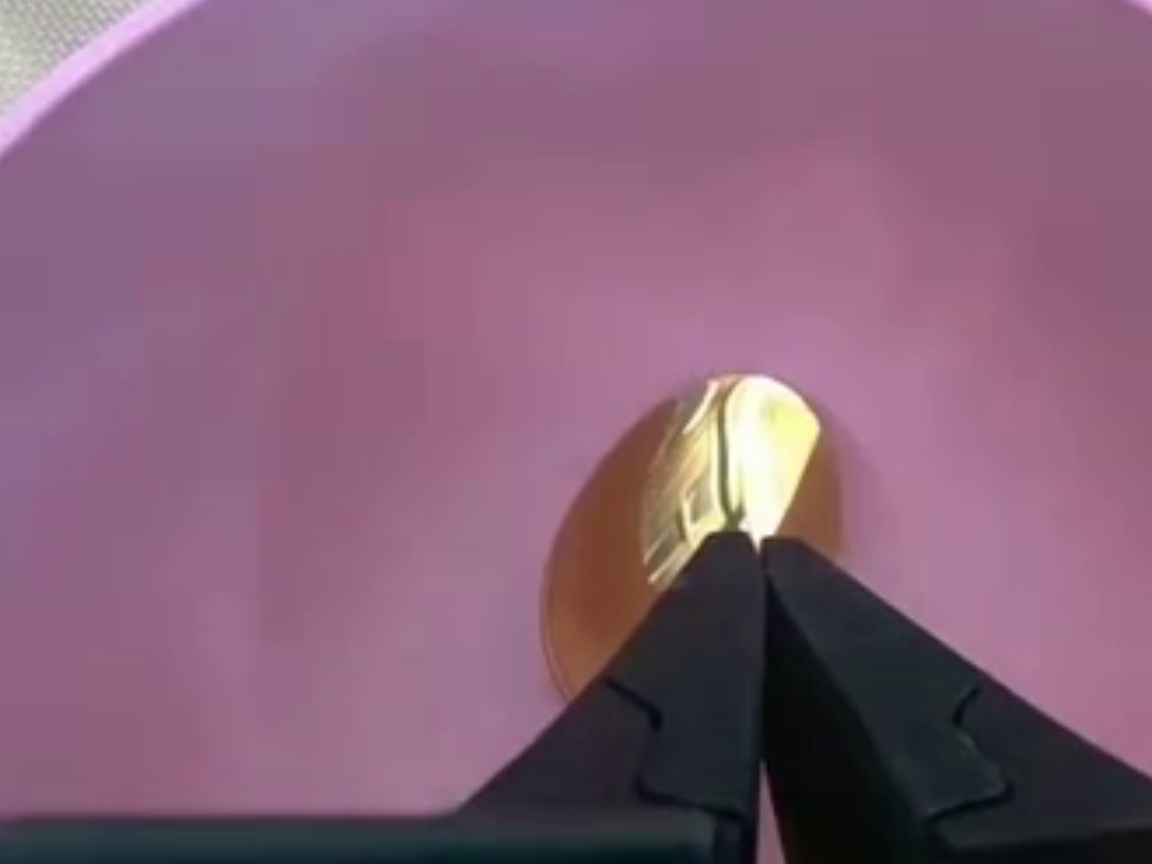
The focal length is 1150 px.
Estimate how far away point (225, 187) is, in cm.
11.7
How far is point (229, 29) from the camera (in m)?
0.11
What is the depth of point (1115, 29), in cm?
10.7
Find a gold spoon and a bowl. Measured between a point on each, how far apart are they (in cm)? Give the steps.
Gold spoon: pixel (712, 466), depth ≈ 14.0 cm
Bowl: pixel (604, 124), depth ≈ 12.9 cm
Gap in the image plane ≈ 4.1 cm
Depth gap = 14.0 - 12.9 = 1.1 cm
Total distance = √(gap in the image plane² + depth gap²) = √(4.1² + 1.1²) = 4.2 cm
